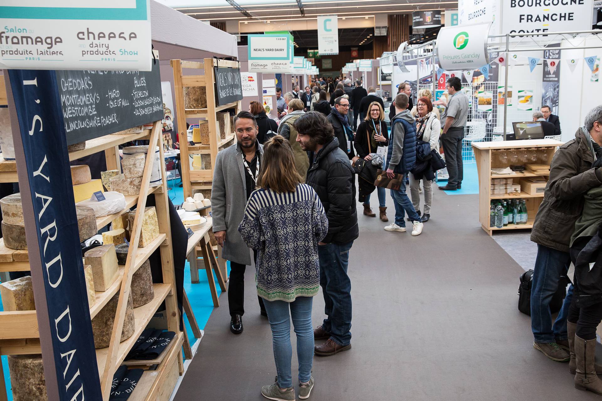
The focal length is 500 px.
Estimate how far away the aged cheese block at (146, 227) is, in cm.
299.2
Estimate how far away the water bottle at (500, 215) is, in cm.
600.8
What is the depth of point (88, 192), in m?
2.45
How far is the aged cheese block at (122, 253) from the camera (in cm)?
275.0
